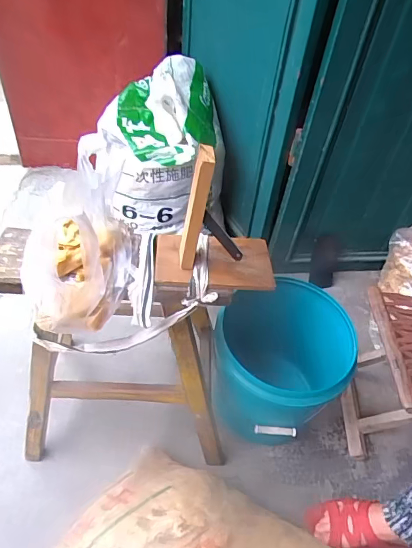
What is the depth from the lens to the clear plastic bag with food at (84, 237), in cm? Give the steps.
Edges: (77, 170), (77, 331)
True size parallel to the image plane ≈ 23.4 cm
Size in pixels = 331 − 170 = 161 px
Focal length ≈ 410 px
Depth = focal length × true size / size in pixels = 410 × 23.4 / 161 = 59.6 cm
